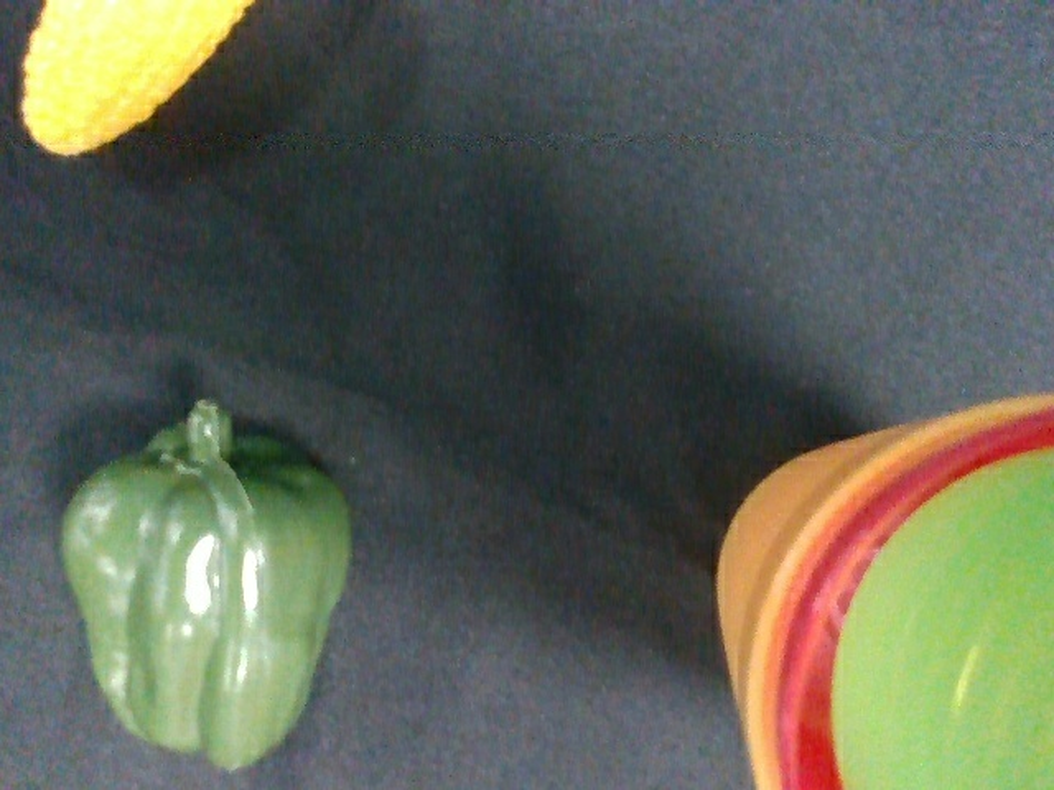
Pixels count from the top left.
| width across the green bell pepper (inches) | 1.9 |
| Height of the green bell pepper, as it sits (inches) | 1.7 |
